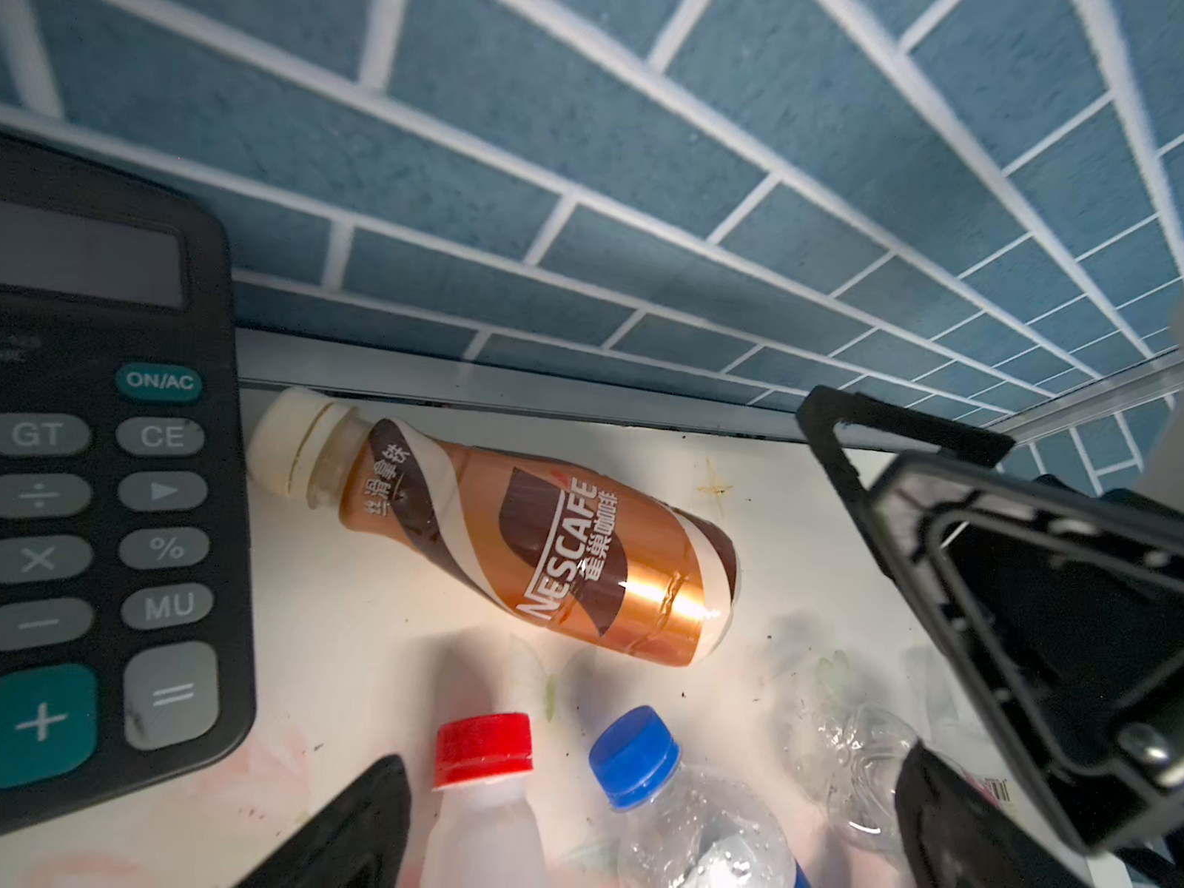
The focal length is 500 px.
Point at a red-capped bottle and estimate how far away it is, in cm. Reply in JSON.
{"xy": [482, 768], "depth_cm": 15.2}
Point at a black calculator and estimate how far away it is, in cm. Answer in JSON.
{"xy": [106, 493], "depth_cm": 12.6}
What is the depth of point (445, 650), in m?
0.182
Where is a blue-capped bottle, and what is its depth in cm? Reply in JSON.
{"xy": [635, 757], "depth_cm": 17.5}
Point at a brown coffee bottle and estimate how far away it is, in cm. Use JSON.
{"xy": [527, 546], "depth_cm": 16.0}
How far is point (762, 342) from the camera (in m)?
0.300
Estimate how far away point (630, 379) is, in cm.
31.1
